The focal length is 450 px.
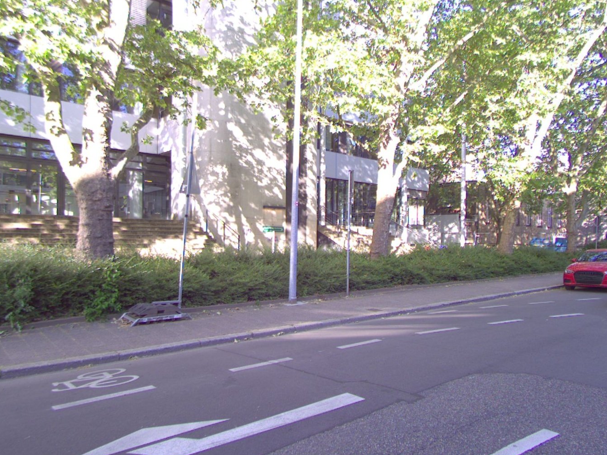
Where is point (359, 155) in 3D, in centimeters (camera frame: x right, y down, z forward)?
(390, -484, 3203)

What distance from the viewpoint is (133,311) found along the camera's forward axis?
7.85 m

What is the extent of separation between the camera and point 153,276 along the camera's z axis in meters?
8.77

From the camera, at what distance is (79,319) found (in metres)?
7.45

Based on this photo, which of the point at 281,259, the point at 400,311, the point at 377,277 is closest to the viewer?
the point at 400,311

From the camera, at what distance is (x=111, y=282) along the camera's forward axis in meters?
7.89

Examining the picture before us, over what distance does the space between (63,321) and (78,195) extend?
2.34 meters

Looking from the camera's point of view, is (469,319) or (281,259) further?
(281,259)

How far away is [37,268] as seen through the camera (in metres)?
7.21

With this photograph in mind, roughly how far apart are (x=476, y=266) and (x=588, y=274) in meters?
3.47

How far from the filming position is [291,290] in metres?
10.5

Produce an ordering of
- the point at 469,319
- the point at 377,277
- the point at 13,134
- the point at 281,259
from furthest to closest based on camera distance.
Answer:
the point at 13,134
the point at 377,277
the point at 281,259
the point at 469,319

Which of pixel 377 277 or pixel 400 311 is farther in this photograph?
pixel 377 277

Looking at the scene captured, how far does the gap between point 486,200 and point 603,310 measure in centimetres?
4232

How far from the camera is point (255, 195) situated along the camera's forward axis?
19.9 meters

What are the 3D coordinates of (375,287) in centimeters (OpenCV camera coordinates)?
(202, 163, 1280)

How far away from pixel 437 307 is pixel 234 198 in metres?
10.7

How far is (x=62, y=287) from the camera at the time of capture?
7.35 meters

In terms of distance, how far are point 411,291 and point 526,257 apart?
30.6 feet

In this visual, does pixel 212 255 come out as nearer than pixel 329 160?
Yes

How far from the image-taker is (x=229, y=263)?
1058 cm

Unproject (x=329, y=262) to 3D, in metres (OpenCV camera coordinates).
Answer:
(0.73, 0.94, 12.61)

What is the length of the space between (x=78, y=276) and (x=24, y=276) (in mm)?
864
